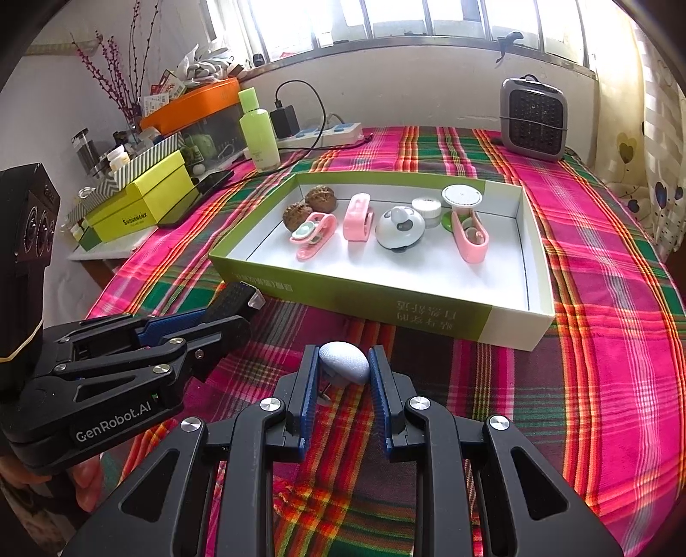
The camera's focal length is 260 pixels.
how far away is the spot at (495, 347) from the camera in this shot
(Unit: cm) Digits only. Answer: 13.6
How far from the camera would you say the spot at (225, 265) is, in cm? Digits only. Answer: 19.0
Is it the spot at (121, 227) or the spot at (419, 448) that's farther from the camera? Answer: spot at (121, 227)
